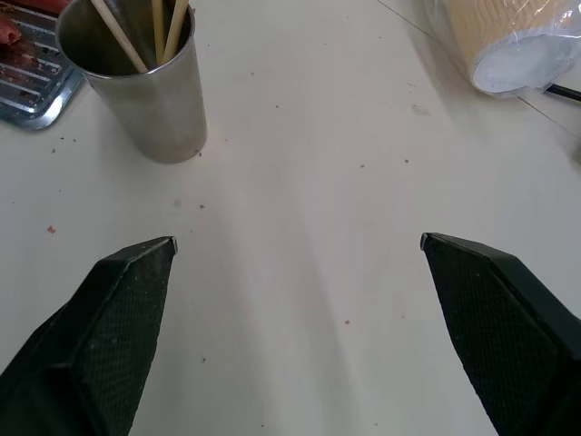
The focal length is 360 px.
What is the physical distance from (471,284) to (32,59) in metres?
0.329

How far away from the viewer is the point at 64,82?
10.35 inches

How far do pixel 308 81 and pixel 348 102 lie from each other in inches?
1.41

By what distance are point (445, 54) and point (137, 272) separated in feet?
1.016

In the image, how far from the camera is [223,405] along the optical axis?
0.184 m

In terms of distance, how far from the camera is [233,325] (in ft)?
0.664

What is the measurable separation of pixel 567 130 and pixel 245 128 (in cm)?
24.3

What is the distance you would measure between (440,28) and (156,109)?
0.254 m

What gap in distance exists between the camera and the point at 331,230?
22.8 centimetres

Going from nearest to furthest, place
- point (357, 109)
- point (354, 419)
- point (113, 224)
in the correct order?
point (354, 419), point (113, 224), point (357, 109)

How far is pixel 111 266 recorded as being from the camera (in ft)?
0.238

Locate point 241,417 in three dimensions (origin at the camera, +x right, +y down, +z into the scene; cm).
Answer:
(-2.3, 10.3, 18.2)

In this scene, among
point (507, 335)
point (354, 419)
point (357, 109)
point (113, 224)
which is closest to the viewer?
point (507, 335)

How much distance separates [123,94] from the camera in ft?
0.591

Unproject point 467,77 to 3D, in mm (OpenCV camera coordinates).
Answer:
(147, -112, 284)

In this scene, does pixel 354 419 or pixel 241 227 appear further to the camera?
pixel 241 227

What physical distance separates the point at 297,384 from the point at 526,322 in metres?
0.152

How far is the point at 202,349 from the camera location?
0.641 feet

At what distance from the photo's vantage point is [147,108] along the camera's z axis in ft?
0.634

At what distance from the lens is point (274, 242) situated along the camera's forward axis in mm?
225

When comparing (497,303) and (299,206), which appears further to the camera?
(299,206)

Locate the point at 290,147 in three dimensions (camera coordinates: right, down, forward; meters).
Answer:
(0.004, -0.049, 0.253)

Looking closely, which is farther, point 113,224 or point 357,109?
point 357,109
